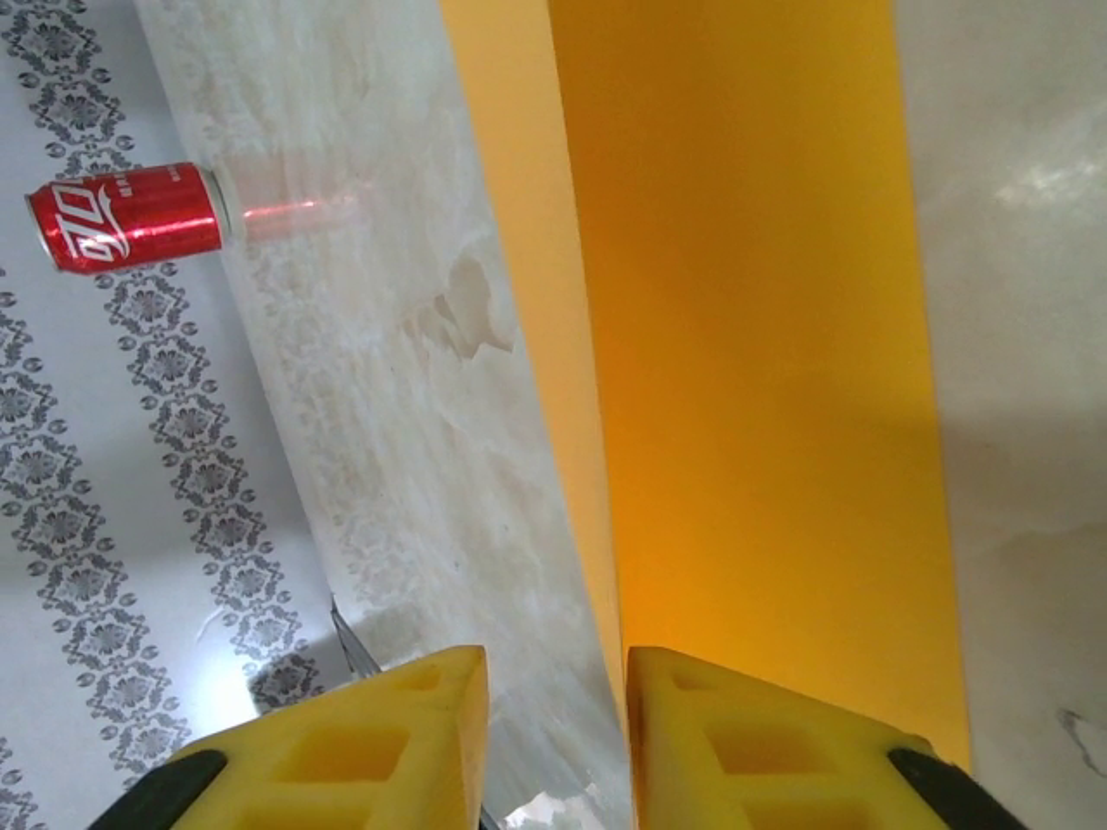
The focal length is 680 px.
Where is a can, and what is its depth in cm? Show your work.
Position in the image: (130, 215)
Edge pixels: (116, 172), (132, 266)
Size in pixels = √((132 - 116)² + (266 - 172)²) = 95 px
Physical size ≈ 6.3 cm
Depth = focal length × physical size / size in pixels = 680 × 6.3 / 95 = 45.1 cm
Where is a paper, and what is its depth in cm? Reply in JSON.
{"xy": [744, 346], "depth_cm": 10.0}
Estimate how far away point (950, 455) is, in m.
0.08
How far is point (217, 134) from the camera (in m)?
0.44
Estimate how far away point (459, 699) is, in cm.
7.4
